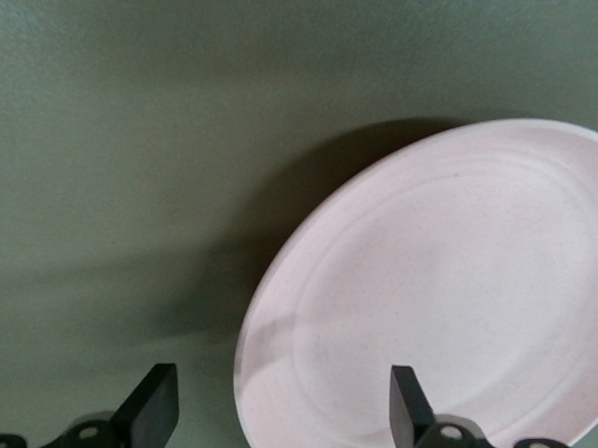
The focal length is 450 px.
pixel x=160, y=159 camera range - 0.15 metres
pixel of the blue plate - no blue plate in view
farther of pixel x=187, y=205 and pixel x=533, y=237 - pixel x=533, y=237
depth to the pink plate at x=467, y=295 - 0.21 metres
